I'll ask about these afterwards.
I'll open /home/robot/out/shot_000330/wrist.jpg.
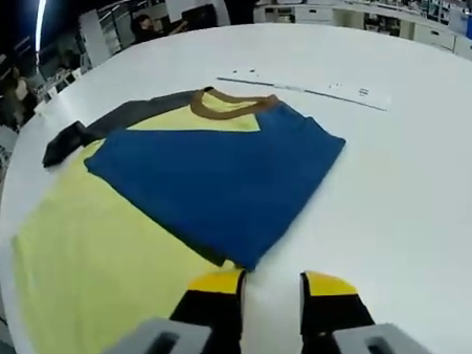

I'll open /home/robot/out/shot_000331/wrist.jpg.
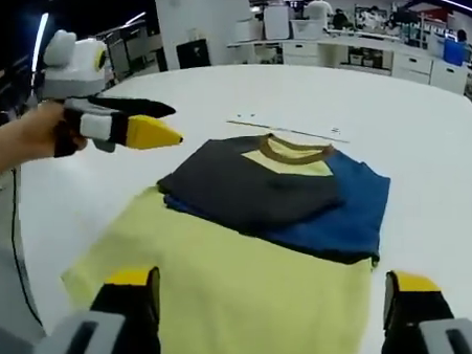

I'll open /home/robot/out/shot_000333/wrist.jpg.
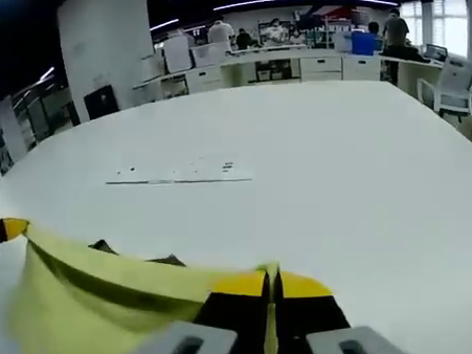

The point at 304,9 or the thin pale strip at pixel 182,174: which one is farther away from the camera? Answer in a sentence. That would be the point at 304,9.
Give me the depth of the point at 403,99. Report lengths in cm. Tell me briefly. Looks like 47.5 cm.
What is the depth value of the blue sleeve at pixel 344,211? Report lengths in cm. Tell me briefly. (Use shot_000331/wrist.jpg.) 24.4 cm from the camera.
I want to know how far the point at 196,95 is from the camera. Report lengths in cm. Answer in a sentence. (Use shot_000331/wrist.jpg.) It's 74.6 cm away.
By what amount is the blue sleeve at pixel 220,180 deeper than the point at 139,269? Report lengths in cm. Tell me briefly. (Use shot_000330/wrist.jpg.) Roughly 4.3 cm.
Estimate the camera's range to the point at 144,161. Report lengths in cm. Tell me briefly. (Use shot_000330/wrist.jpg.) 24.0 cm.
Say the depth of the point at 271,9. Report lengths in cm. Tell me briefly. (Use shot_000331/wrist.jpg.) Around 185.3 cm.
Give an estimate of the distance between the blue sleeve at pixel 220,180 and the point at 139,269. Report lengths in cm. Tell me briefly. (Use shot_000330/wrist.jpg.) 10.3 cm or so.
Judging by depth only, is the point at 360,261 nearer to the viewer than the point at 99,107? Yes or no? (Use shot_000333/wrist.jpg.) Yes
